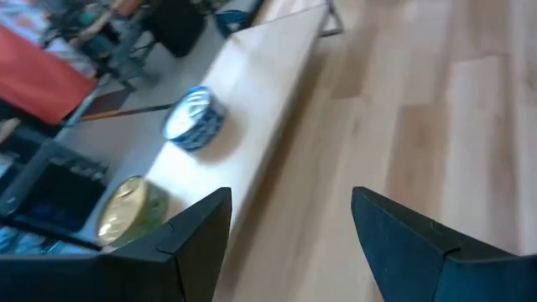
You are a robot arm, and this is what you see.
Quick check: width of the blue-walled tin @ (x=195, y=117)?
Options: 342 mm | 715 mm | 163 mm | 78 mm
78 mm
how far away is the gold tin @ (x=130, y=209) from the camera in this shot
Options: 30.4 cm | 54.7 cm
30.4 cm
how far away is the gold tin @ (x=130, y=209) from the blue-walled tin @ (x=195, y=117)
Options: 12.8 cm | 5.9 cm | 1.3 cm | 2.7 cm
12.8 cm
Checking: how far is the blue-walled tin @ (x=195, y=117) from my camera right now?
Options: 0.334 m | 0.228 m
0.334 m
